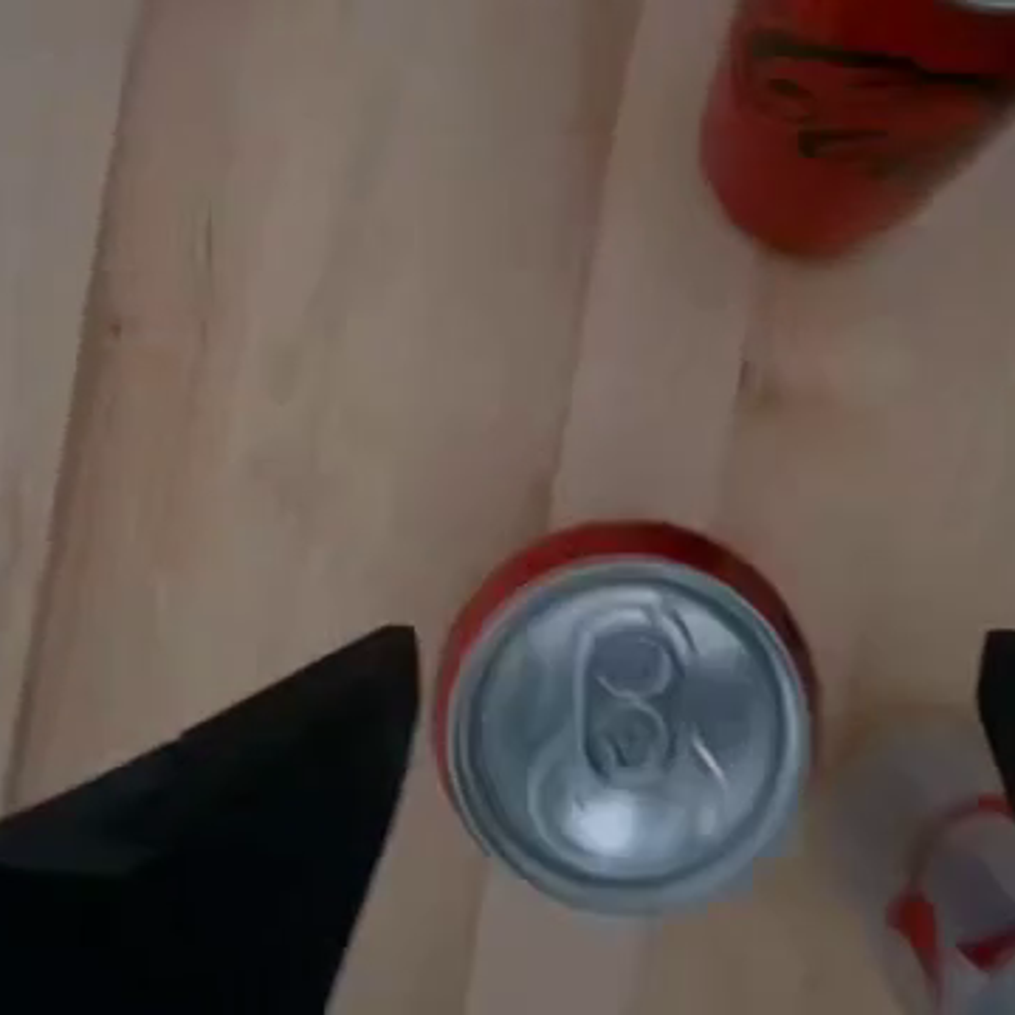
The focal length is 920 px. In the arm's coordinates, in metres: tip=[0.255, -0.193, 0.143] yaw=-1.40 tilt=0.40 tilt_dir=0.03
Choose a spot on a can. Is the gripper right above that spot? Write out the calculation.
Can: at (627, 692)
Where the gripper would land: (679, 652)
Error right in the image ≈ -0.008 m
Error up in the image ≈ -0.006 m
Image right, in the arm's axes = (cos(yaw), sin(yaw)) = (cos(-1.40), sin(-1.40)) = (0.170, -0.985)
Image up, in the arm's axes = (-sin(yaw), cos(yaw)) = (0.985, 0.170)
Move = error right × image right + error up × image up = -0.008 × (0.170, -0.985) + (-0.006) × (0.985, 0.170) = (-0.007, 0.007) m
Target = tip + move = (0.255, -0.193) + (-0.007, 0.007) = (0.248, -0.186) m
Length of the move = √((-0.007)² + 0.007²) = 0.010 m
Lined up (within 0.02 m)? 0.010 < 0.02, so yes
